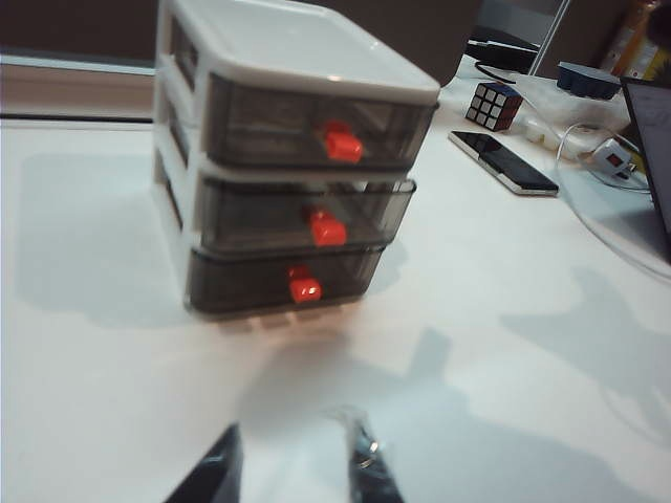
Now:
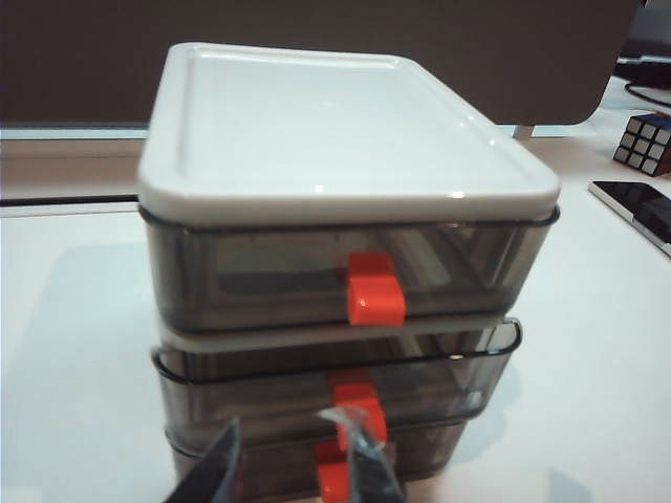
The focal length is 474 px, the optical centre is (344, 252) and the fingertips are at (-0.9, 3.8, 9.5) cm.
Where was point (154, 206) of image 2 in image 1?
[219, 69]
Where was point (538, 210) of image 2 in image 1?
[428, 100]
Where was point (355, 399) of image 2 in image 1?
[323, 219]
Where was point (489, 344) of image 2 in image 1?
[399, 188]
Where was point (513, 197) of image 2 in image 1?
[415, 91]
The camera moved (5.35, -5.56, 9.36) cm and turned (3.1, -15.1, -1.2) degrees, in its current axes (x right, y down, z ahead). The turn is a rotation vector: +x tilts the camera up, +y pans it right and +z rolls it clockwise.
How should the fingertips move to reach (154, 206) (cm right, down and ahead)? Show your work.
Same point in image 1: (219, 69)
Lens distortion: small
Without the rotation = (219, 69) rotated by (-3.1, 15.1, 1.2) degrees = (351, 102)
Disparity in x = 351 - 154 = 197 px
Pixels from centre = 351 - 344 = 7 px
Depth = (focal length · move right - pixels from centre · move ahead) / disparity = (474 · 5.35 - 7 · 9.36) / 197 = (2535.9 - 65.52) / 197 = 2470.38 / 197 = 12.5 cm
Right of the camera = (x - centre x) · depth / focal length = (154 - 344) · 12.5 / 474 = -5.0 cm
Down from the camera = (y - centre y) · depth / focal length = (206 - 252) · 12.5 / 474 = -1.2 cm
From the fingertips = (right, down, depth) - fingertips = (-5.0, -1.2, 12.5) - (-0.9, 3.8, 9.5) = (-4.1, -5.0, 3.0) cm
If I closed now, would that point be between the fingertips? no
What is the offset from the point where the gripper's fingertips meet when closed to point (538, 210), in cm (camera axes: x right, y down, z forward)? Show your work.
Same point in image 1: (428, 100)
Lens distortion: small
Without the rotation = (428, 100) rotated by (-3.1, 15.1, 1.2) degrees = (567, 119)
Disparity in y = 119 - 210 = -91 px
Pixels from centre = 119 - 252 = -133 px
Depth = (focal length · move down - pixels from centre · move ahead) / disparity = (474 · (-5.56) - (-133) · 9.36) / (-91) = (-2635.44 - (-1244.88)) / (-91) = -1390.56 / (-91) = 15.3 cm
Right of the camera = (x - centre x) · depth / focal length = (538 - 344) · 15.3 / 474 = 6.3 cm
Down from the camera = (y - centre y) · depth / focal length = (210 - 252) · 15.3 / 474 = -1.4 cm
From the fingertips = (right, down, depth) - fingertips = (6.3, -1.4, 15.3) - (-0.9, 3.8, 9.5) = (7.2, -5.2, 5.8) cm
If I closed now, would that point be between the fingertips? no
